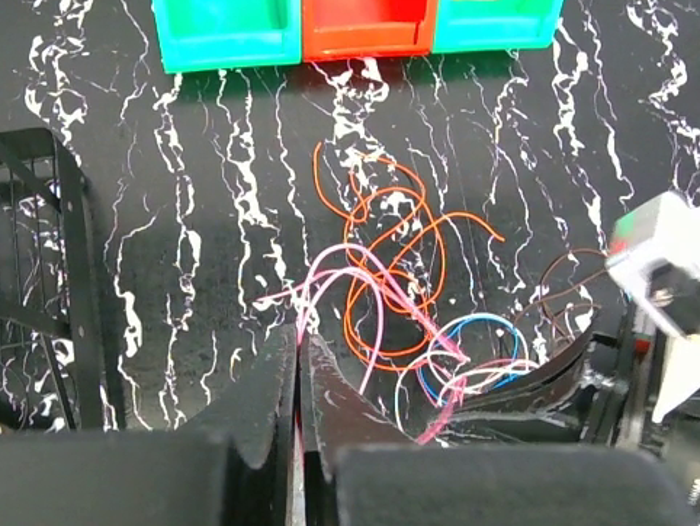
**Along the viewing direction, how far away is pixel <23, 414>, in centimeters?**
41cm.

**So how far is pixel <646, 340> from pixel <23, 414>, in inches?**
17in or so.

